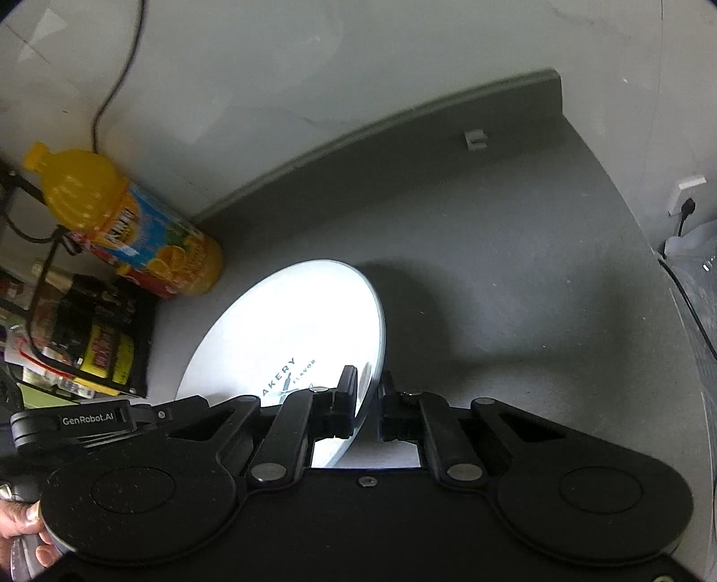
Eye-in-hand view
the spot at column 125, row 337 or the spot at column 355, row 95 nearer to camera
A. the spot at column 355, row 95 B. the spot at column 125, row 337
A.
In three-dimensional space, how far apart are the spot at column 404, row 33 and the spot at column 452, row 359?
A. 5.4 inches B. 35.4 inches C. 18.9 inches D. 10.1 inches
D.
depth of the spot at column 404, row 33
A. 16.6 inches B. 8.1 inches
B.
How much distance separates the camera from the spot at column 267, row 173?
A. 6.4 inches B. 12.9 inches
B.
